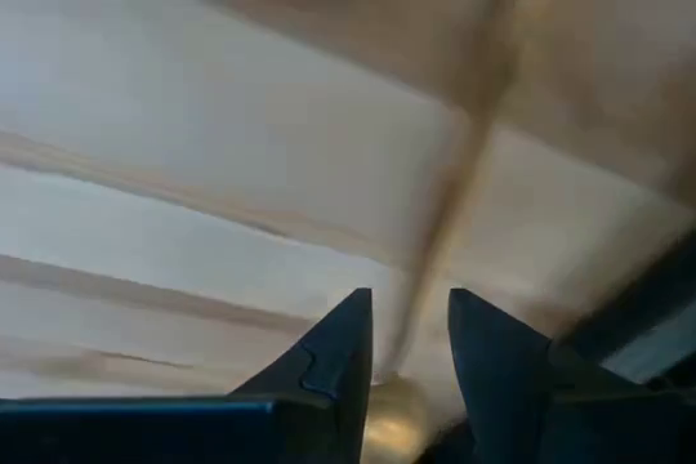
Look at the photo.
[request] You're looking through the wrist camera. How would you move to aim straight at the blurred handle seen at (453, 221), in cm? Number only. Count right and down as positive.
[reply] [1.2, -1.5]
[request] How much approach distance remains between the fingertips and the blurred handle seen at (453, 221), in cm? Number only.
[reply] 2.1
